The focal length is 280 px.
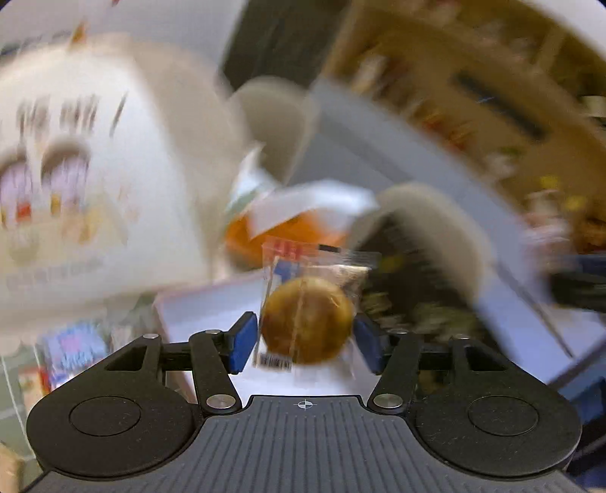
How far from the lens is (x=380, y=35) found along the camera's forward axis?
1092 millimetres

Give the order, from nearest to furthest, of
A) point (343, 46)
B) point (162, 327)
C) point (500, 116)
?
point (162, 327) → point (500, 116) → point (343, 46)

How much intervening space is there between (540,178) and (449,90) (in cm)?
55.9

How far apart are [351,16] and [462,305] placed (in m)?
1.348

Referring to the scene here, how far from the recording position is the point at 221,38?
144.3 centimetres

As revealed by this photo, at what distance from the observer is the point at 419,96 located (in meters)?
1.087

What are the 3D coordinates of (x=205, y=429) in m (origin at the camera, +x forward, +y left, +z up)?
(0.050, 0.021, -0.039)

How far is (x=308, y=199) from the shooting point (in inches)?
12.73

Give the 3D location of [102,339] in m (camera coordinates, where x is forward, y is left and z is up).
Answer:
(0.230, 0.209, -0.092)

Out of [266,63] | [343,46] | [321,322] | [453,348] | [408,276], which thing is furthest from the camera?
[266,63]

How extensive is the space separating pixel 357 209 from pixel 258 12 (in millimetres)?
1731

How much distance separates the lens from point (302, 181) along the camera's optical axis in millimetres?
1382

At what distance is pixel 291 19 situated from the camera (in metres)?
1.179

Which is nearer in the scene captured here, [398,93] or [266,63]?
[398,93]

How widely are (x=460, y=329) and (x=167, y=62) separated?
0.556m

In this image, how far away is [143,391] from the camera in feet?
0.191

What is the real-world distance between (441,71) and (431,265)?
1204 mm

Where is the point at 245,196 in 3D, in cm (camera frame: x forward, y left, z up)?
(49.9, 10.4, 9.8)

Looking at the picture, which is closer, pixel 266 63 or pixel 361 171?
pixel 361 171

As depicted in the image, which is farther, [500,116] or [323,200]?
[500,116]

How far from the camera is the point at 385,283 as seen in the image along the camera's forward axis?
33.5cm

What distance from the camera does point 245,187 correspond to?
521 millimetres
